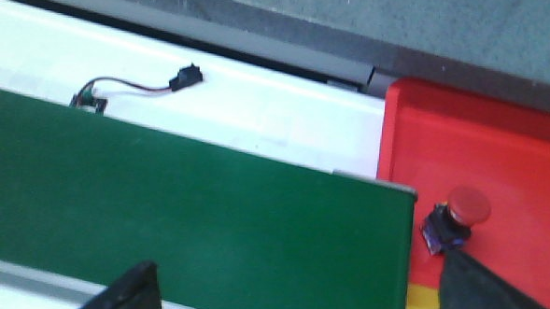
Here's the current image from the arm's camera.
(1) In image terms, is the red button left of the end effector?
Solution: No.
(2) Estimate the distance between the camera and the green conveyor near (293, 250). Use cm. Digits only.
Solution: 37
(3) How far forward, along the gripper's axis, is the red button from the tips of the jaws? Use cm. Digits only.
Solution: 26
